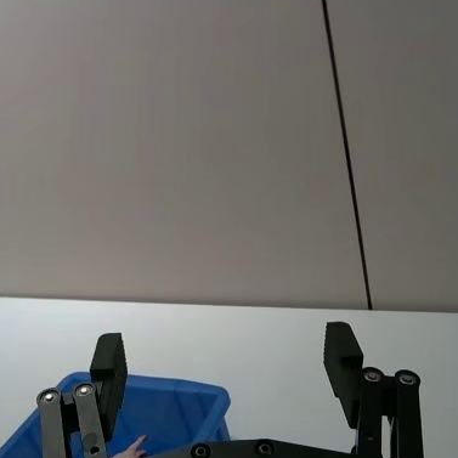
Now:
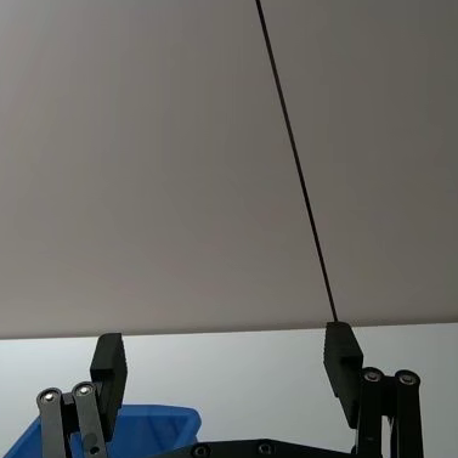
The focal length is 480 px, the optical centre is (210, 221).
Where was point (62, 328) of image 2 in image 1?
[87, 292]
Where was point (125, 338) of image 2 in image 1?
[150, 306]
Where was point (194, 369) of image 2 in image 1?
[221, 344]
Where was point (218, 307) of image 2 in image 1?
[247, 282]
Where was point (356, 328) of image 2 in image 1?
[393, 313]
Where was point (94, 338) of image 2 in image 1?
[118, 304]
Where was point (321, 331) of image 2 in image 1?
[355, 313]
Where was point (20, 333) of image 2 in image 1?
[44, 293]
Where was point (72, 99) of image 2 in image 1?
[108, 55]
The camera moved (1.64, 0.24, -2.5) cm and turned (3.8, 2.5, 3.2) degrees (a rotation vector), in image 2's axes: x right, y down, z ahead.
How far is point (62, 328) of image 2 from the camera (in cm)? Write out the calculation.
Same point in image 1: (87, 292)
Lens distortion: small
With the camera's turn undone = (87, 292) rotated by (-3.8, -2.5, -3.2) degrees = (68, 334)
Parallax in x = 68 - 62 = 6 px, too small to triangulate
Depth ~ 77.8 cm
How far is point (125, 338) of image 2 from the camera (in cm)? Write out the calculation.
Same point in image 1: (150, 306)
Lens distortion: small
With the camera's turn undone = (150, 306) rotated by (-3.8, -2.5, -3.2) degrees = (133, 344)
Parallax in x = 133 - 125 = 8 px, too small to triangulate
Depth ~ 70.9 cm
